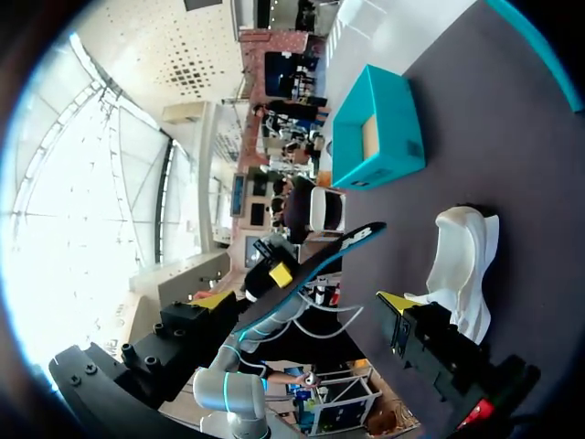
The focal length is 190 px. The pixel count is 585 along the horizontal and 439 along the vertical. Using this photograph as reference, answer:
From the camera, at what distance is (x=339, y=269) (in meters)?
2.394

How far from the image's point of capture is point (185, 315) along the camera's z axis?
6.4 centimetres

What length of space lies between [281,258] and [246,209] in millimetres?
6757

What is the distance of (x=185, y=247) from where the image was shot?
672.5 centimetres

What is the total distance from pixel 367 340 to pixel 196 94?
311.64 inches

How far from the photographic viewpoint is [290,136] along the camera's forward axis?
4.933 m

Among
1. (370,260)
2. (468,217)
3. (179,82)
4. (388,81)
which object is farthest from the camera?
(179,82)

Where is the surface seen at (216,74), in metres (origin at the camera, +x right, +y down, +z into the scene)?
(-3.035, -5.064, 4.469)

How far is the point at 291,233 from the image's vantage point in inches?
90.66

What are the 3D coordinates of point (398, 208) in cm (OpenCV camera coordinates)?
(26.9, -4.6, 51.2)

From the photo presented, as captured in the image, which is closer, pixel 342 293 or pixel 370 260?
pixel 370 260

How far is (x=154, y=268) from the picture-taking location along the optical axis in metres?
5.306

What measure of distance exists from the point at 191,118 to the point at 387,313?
797.3 centimetres

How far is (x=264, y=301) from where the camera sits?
239mm

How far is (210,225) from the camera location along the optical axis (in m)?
6.977

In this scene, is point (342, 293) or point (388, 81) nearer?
point (388, 81)

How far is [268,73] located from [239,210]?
497.2cm

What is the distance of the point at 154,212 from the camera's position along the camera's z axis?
5734 millimetres

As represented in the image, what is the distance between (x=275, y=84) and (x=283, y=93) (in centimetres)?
44.0

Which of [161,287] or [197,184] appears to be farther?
[197,184]

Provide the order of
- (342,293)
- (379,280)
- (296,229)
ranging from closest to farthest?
(379,280), (342,293), (296,229)

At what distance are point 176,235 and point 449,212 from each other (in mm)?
8331

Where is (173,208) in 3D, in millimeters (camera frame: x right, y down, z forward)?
(-5320, -634, 6359)
